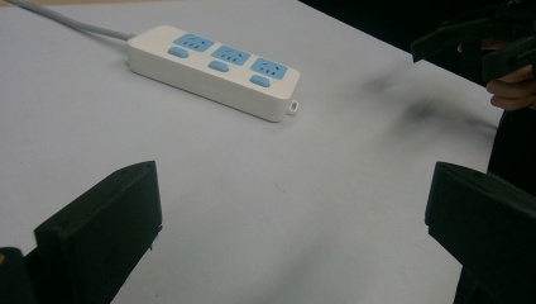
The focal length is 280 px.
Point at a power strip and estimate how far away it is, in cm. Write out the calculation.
Location: (237, 79)
Edges: (130, 40), (293, 98)
Size in the image = sqrt((293 - 130)**2 + (98 - 40)**2) = 173 px
Actual size ~ 16.7 cm
Depth = focal length * actual size / size in the image = 280 * 16.7 / 173 = 27.0 cm
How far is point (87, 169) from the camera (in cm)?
18.2
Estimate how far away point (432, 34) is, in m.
0.306
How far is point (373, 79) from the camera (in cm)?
40.0
